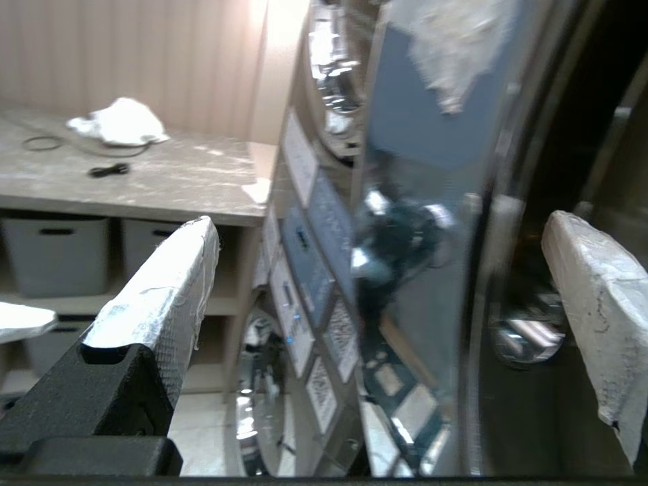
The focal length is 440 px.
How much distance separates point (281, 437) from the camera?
0.98 meters

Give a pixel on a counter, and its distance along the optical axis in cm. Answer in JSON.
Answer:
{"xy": [79, 175], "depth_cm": 119.8}

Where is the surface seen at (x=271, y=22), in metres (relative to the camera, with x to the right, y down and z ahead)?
(-0.167, -0.708, 1.420)

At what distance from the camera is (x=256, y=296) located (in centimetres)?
115.1

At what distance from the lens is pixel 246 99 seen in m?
1.57

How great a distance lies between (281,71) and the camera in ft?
4.96

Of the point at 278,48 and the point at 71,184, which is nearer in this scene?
the point at 71,184

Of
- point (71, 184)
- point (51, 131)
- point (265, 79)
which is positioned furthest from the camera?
point (265, 79)

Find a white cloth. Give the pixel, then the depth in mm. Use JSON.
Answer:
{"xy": [118, 121], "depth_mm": 1397}

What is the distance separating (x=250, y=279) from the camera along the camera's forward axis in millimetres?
1330

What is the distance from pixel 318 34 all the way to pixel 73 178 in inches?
31.45

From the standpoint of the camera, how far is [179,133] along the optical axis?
5.090 ft

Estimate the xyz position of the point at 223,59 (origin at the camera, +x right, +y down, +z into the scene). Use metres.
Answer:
(-0.331, -0.609, 1.477)

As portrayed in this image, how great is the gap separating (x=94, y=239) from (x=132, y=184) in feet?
0.64

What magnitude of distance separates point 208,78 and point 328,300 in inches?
44.15

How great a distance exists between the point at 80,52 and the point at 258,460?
129.4 cm

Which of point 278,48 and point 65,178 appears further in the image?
point 278,48

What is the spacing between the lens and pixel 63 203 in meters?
1.11

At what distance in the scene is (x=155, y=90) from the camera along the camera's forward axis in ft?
4.87
